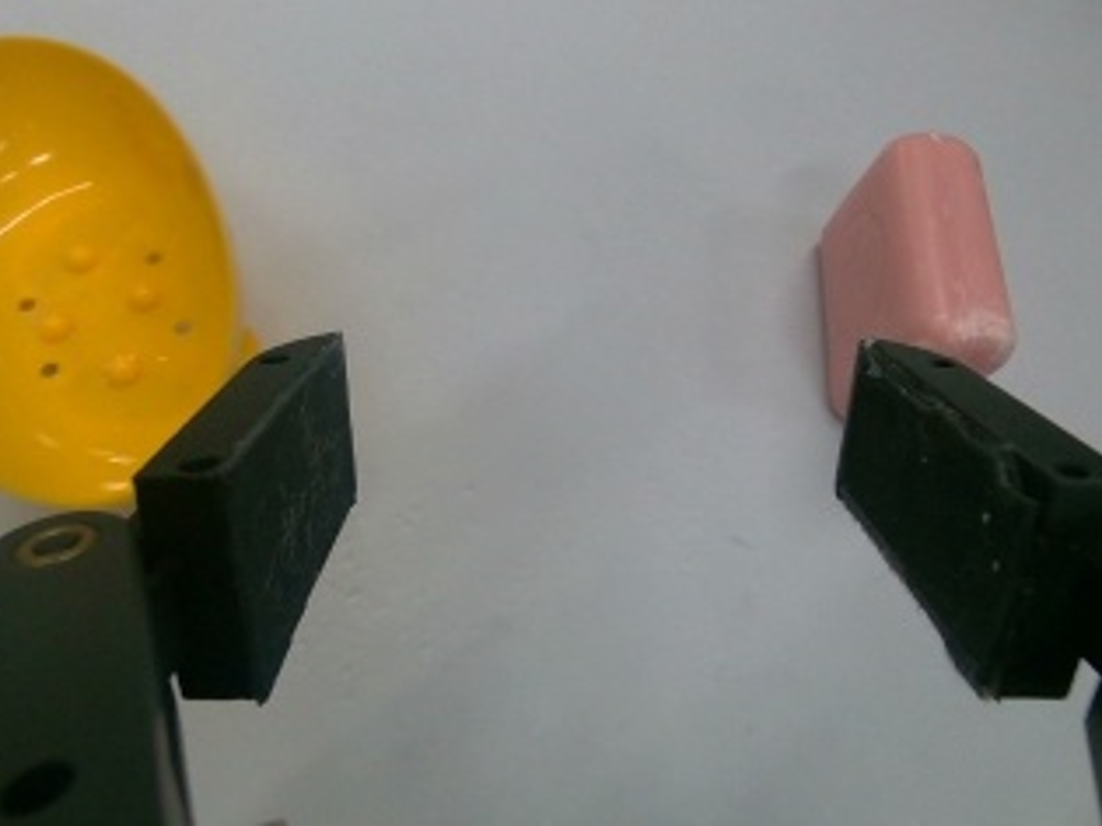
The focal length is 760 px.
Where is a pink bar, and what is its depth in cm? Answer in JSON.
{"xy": [918, 250], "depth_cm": 20.2}
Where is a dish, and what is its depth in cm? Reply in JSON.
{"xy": [36, 264], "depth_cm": 19.0}
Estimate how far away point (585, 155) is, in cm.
26.8
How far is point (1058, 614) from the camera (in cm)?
7.5
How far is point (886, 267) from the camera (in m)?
0.21
